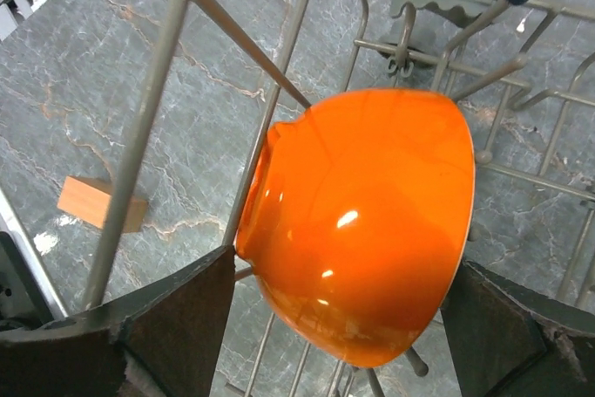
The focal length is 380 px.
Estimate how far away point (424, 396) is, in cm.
24.0
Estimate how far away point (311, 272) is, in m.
0.12
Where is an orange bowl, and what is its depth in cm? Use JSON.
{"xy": [356, 218], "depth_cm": 11.4}
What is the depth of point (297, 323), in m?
0.13
